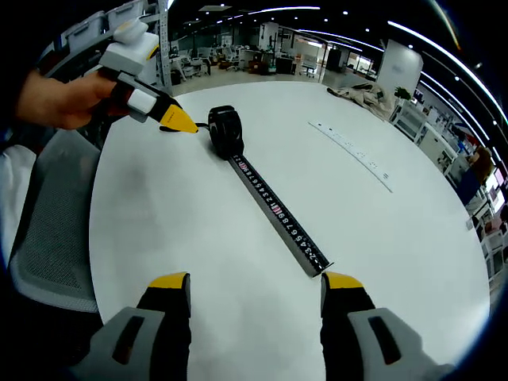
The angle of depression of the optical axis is 50 deg.
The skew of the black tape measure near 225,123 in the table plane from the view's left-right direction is 57 deg.
